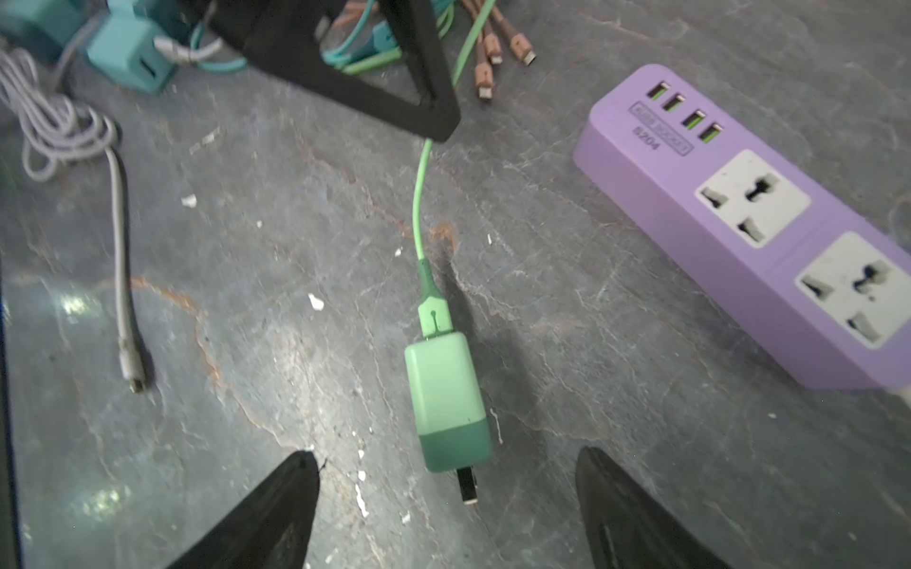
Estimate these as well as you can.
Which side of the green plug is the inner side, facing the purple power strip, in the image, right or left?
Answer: right
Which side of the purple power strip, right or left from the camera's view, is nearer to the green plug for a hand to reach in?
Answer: left
